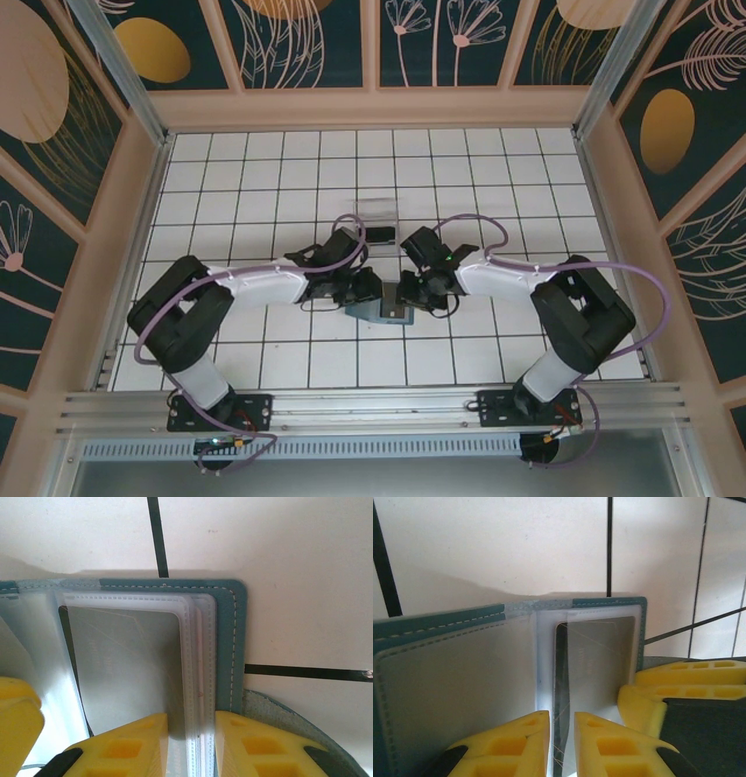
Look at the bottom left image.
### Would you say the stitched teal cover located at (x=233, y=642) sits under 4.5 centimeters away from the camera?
No.

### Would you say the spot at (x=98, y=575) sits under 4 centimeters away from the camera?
No.

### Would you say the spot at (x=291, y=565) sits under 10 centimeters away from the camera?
Yes.

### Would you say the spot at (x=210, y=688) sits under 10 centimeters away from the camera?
Yes.

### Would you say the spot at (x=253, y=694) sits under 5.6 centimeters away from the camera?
No.

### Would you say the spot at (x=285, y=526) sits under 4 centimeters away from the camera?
No.

